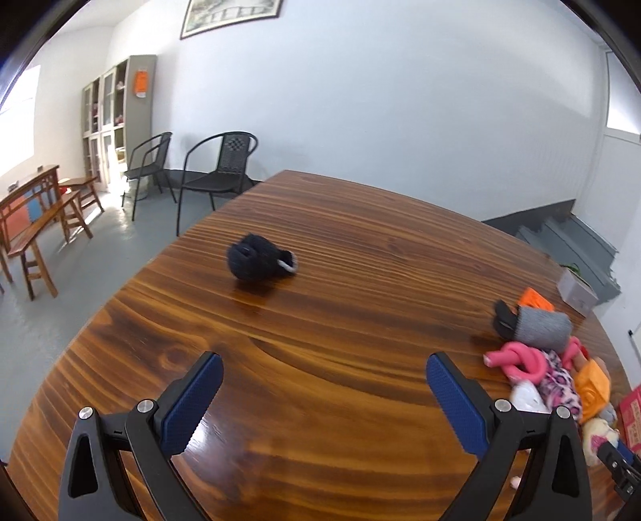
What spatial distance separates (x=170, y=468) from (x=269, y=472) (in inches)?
4.65

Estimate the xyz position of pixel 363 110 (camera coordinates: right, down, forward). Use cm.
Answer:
(28.5, -124.8, 146.0)

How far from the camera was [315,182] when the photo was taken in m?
0.602

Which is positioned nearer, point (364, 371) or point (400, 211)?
point (364, 371)

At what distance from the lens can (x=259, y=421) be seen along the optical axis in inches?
6.08

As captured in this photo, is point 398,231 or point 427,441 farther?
point 398,231

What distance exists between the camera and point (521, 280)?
39.3 centimetres

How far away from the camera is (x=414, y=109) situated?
4.417ft

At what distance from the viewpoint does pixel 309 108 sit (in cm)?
155.1

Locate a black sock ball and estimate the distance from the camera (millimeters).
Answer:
(257, 261), 252 millimeters

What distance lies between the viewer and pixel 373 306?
0.891 feet

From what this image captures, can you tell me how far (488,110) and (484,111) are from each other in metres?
0.039

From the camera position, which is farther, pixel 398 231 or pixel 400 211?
pixel 400 211

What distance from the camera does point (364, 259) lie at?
34.6 centimetres

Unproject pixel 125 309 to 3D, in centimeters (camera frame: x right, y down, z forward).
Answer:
(-21.8, 3.0, 20.5)

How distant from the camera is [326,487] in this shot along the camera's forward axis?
0.121 meters

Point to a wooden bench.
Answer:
(36, 229)

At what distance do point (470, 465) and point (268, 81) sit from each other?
7.495 ft

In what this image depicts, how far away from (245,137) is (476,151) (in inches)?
68.10
